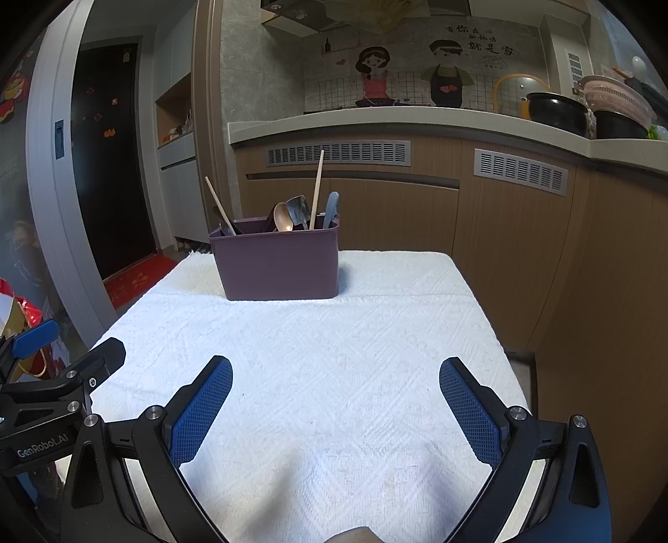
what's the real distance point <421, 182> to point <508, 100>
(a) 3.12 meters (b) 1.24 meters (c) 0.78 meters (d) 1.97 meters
(c) 0.78 meters
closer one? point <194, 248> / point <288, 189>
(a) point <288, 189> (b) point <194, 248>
(a) point <288, 189>
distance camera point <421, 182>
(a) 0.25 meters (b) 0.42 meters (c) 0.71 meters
(c) 0.71 meters
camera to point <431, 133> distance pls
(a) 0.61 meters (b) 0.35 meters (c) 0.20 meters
(a) 0.61 meters
